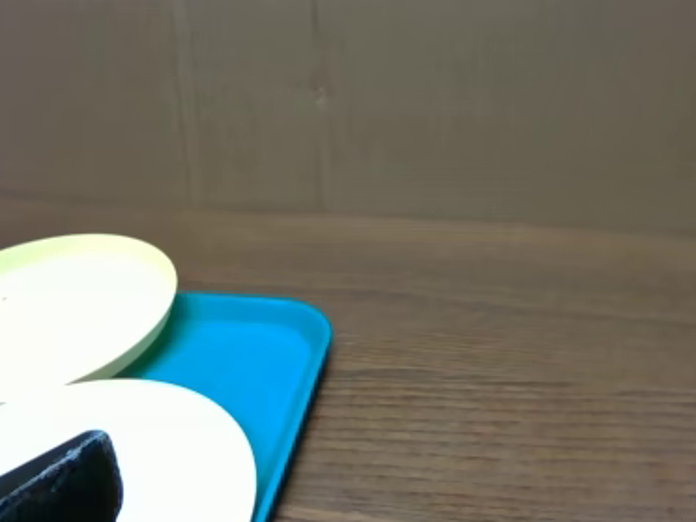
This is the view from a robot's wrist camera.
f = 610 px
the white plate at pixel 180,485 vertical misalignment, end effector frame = down by 0.17 m
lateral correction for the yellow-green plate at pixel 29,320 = left
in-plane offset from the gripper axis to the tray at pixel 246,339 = left by 0.12 m, then down by 0.17 m
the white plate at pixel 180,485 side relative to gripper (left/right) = left
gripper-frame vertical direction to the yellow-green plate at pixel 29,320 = down
